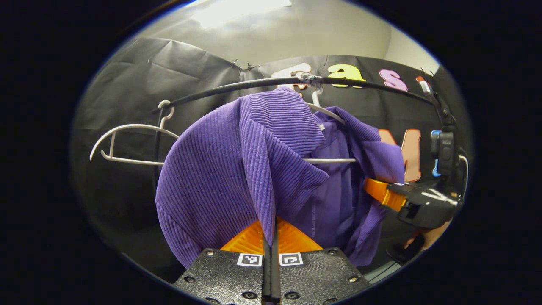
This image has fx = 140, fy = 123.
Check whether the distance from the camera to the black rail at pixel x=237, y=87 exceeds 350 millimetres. no
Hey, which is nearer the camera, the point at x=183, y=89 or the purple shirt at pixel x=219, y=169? the purple shirt at pixel x=219, y=169
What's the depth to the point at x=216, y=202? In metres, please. 0.116 metres
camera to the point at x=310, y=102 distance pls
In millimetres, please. 609 millimetres
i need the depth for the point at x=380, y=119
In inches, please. 17.4 inches
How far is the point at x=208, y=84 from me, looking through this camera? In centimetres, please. 60.5 centimetres
